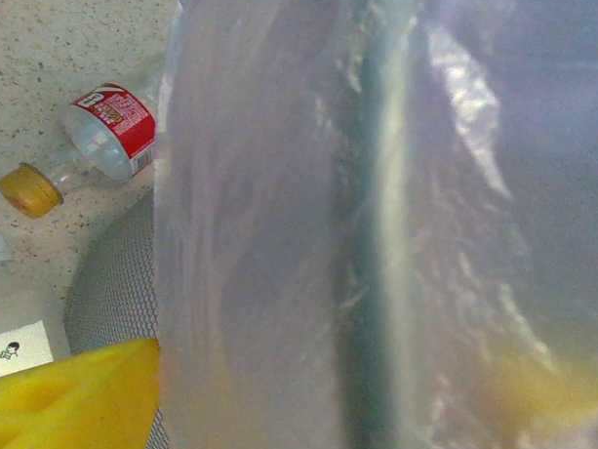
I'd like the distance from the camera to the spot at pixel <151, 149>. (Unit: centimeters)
26.8 centimeters
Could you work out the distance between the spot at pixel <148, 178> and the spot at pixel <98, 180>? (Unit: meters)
0.057 meters
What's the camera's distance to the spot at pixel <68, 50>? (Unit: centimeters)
28.8 centimeters
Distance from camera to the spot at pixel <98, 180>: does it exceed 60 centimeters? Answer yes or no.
no
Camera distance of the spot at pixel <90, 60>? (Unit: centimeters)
29.8 centimeters
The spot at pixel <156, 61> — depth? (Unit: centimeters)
33.4 centimeters
